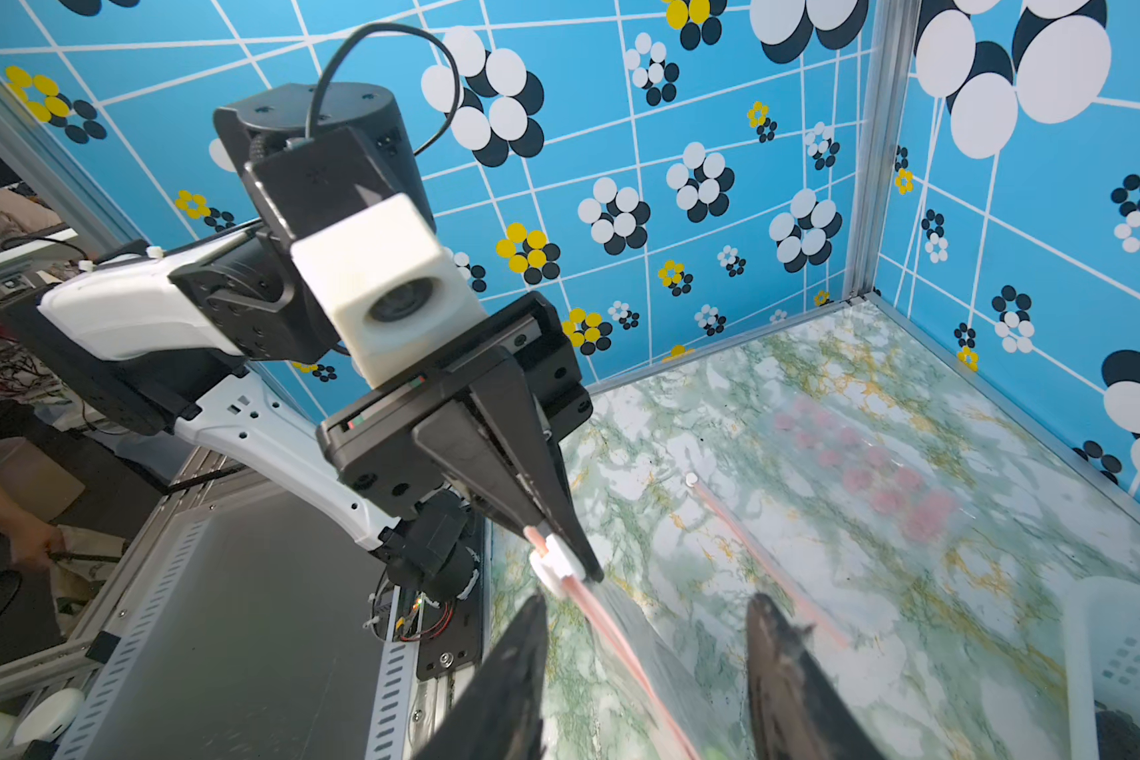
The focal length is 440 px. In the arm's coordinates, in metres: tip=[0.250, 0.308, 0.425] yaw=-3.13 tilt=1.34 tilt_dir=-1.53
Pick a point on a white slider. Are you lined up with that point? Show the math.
White slider: pixel (555, 562)
Going straight down, the gripper lands: below the picture
Offset right in the picture: about -0.032 m
Offset up in the picture: about 0.031 m
Picture right, in the arm's axes = (cos(yaw), sin(yaw)) = (cos(-3.13), sin(-3.13)) = (-1.000, -0.012)
Picture up, in the arm's axes = (-sin(yaw), cos(yaw)) = (0.012, -1.000)
Move = offset right * picture right + offset up * picture up = -0.032 * (-1.000, -0.012) + 0.031 * (0.012, -1.000) = (0.032, -0.031) m
Target = tip + move = (0.250, 0.308) + (0.032, -0.031) = (0.282, 0.277) m
Distance to move = sqrt(0.032^2 + (-0.031)^2) = 0.045 m
Lined up (within 0.02 m)? 0.045 >= 0.02, so no
